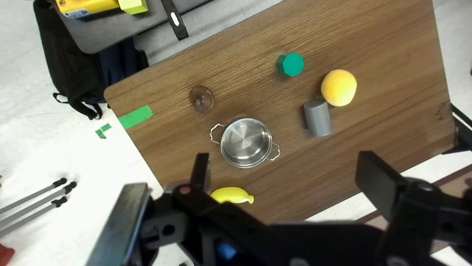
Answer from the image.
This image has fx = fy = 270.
For a product photo, which of the metal pot near 246,143 or the green block near 290,65 would need the bigger light tent? -> the metal pot
Which word should not go in the gap of 'in real life, the green block near 290,65 is ___ than the metal pot near 246,143', bigger or smaller? -> bigger
